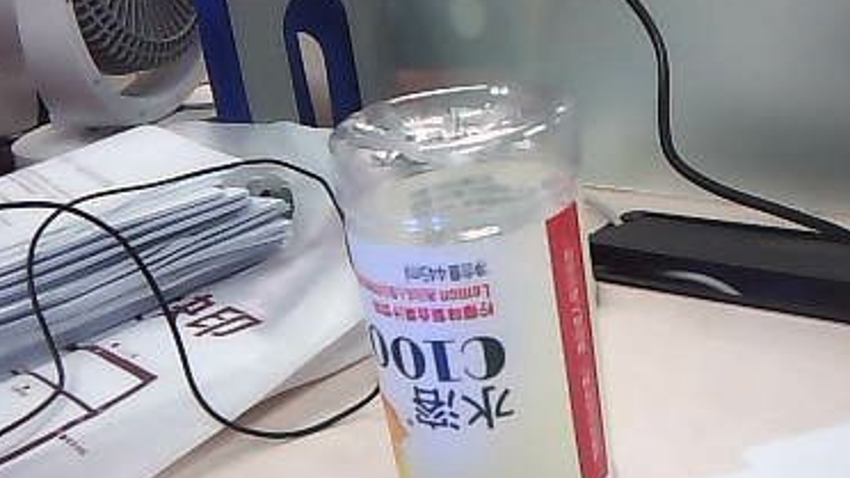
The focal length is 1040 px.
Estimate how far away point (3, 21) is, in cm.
85.2
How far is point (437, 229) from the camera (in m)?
0.251
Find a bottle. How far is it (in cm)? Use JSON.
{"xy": [455, 179], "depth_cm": 24.9}
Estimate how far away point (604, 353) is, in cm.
56.2
